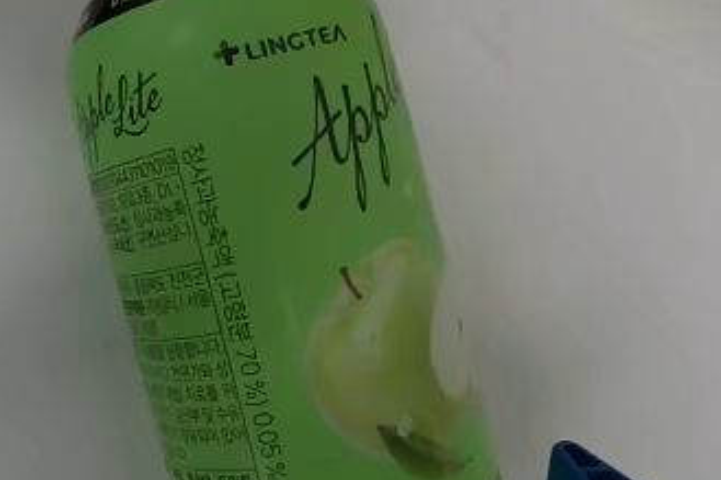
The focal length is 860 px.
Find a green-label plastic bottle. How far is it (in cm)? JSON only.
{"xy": [257, 174], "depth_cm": 14.0}
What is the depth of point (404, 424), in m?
0.144
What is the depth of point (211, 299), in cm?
14.3
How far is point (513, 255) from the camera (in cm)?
21.8
